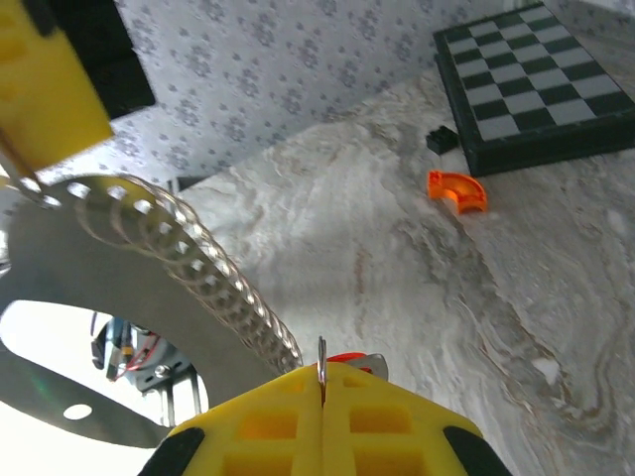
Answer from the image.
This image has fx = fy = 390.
Comparing how far the spot at (449,433) and the spot at (134,98) are from the camera, the nearer is the spot at (449,433).
Of the pair the spot at (12,215) and the spot at (409,353), the one farther out is the spot at (409,353).
The distance from the camera to the spot at (22,319) is 0.584 meters.
The depth at the spot at (107,63) is 0.166 meters.
The camera sees the spot at (333,336) at a depth of 0.401 meters.
